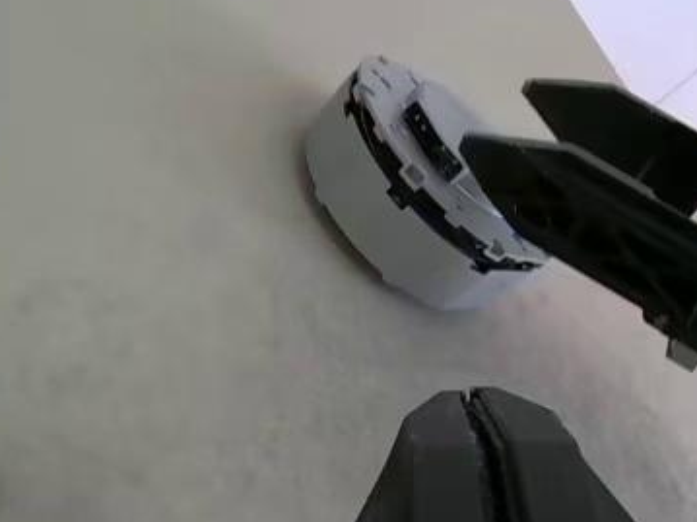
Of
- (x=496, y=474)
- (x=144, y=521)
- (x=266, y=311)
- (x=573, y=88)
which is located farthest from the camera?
(x=573, y=88)

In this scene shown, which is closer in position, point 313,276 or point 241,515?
point 241,515

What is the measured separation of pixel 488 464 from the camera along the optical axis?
2.97 inches

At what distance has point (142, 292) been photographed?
0.180 m

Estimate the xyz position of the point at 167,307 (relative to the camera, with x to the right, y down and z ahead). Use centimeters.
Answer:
(-4.2, 1.1, 18.2)

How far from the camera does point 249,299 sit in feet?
0.661

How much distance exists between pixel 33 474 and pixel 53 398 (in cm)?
1.7

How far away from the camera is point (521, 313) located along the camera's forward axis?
0.960 feet

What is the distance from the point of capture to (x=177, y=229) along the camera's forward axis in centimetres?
20.0

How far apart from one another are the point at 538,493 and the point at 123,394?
0.112 metres

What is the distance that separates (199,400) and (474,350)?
0.112m

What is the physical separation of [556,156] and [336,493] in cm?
10.0

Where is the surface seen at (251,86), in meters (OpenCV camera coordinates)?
(-0.032, -0.058, 0.265)

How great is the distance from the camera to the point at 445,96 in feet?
0.898

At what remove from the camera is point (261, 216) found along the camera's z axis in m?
0.224

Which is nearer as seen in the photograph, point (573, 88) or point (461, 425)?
point (461, 425)

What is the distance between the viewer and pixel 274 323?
0.662 ft

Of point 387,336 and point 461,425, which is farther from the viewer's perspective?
point 387,336

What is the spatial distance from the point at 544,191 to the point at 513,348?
0.090m

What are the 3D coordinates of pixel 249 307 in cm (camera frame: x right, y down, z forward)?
(-2.5, 1.2, 20.0)

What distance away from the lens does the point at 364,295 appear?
0.232 metres

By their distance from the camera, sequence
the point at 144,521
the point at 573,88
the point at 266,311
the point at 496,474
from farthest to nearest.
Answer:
the point at 573,88
the point at 266,311
the point at 144,521
the point at 496,474

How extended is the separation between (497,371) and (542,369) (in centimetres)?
3.2
